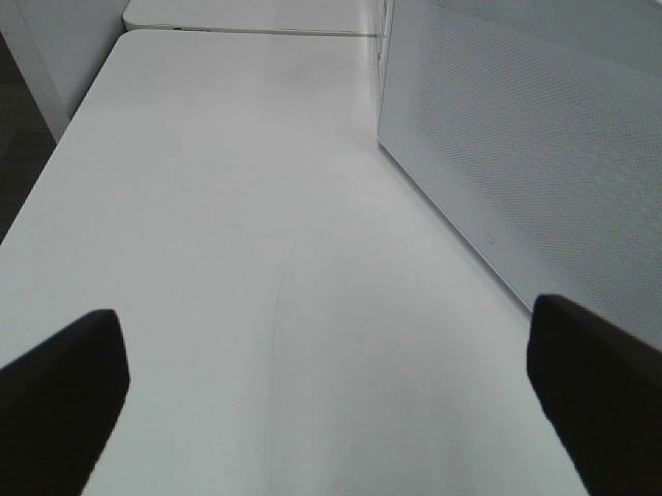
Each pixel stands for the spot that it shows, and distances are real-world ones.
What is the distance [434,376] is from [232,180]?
27.2 cm

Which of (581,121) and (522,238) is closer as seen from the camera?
(581,121)

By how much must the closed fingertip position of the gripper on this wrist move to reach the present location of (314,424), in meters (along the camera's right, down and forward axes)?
(-0.009, 0.103, 0.226)

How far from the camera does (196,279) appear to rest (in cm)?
42.7

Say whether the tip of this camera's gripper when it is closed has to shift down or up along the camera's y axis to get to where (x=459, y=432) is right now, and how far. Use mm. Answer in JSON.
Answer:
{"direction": "down", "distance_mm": 107}

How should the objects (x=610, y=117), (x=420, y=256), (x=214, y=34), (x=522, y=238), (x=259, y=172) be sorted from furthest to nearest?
1. (x=214, y=34)
2. (x=259, y=172)
3. (x=420, y=256)
4. (x=522, y=238)
5. (x=610, y=117)

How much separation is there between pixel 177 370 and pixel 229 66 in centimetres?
41.6

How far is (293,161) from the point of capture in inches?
20.88

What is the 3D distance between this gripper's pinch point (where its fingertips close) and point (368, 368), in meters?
0.266

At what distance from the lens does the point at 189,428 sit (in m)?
0.345

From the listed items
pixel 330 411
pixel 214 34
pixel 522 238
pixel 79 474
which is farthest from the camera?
pixel 214 34

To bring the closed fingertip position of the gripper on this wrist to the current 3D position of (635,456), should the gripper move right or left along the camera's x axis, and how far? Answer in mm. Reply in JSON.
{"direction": "right", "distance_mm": 51}

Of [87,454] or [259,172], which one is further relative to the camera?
[259,172]

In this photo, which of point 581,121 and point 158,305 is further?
point 158,305

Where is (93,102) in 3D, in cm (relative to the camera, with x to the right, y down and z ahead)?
(-27.4, -14.3, 59.9)

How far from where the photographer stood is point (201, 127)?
56.9 cm

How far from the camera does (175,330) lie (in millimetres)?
395

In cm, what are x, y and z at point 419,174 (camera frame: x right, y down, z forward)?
(8.7, -5.0, 49.4)

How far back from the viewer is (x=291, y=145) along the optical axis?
548 mm

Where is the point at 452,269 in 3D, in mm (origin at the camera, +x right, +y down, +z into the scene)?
(105, 37, 436)

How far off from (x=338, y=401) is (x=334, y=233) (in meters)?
0.157

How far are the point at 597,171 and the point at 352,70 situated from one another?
0.402m

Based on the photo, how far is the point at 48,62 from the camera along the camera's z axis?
0.547 meters

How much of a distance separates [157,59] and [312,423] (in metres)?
0.516

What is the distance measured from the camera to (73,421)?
0.099 metres

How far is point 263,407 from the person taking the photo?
13.95 inches

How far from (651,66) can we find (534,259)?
0.542ft
